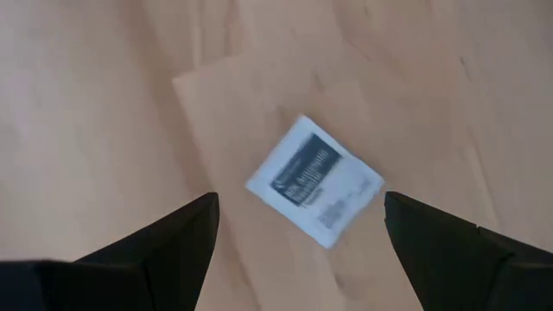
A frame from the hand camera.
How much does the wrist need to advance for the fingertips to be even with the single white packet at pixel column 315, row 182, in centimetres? The forward distance from the fingertips along the gripper's axis to the single white packet at pixel column 315, row 182 is 4.0 centimetres.
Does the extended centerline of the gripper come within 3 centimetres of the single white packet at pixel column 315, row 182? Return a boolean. True
